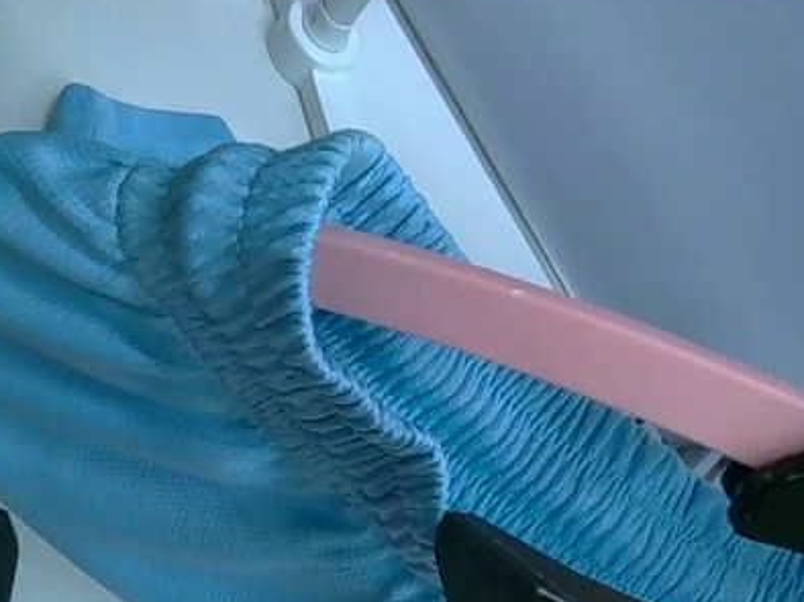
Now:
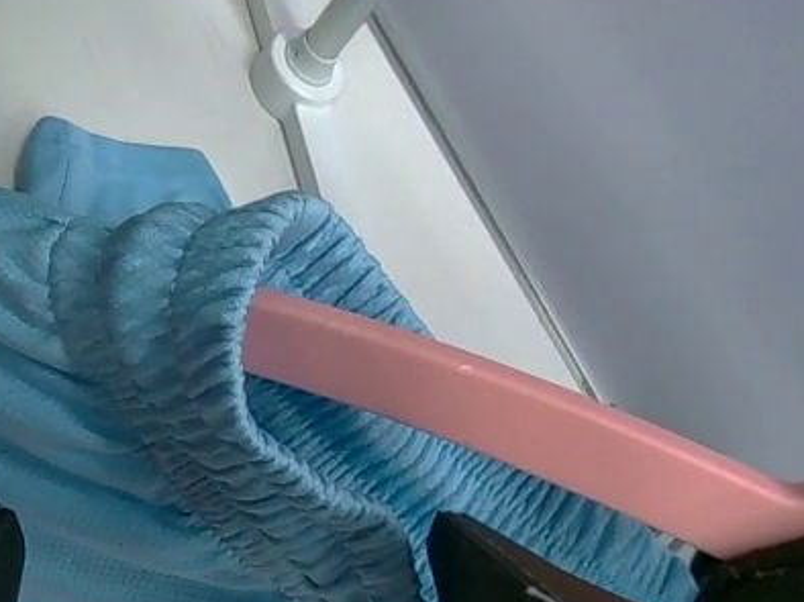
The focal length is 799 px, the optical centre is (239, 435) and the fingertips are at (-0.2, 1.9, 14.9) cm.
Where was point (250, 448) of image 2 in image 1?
[316, 372]
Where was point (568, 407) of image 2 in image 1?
[612, 327]
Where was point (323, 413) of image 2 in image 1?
[374, 343]
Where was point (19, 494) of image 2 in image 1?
[84, 421]
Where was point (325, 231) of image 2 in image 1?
[376, 170]
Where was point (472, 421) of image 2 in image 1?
[519, 344]
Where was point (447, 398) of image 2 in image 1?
[497, 323]
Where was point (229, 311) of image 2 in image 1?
[297, 245]
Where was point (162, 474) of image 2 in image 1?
[229, 394]
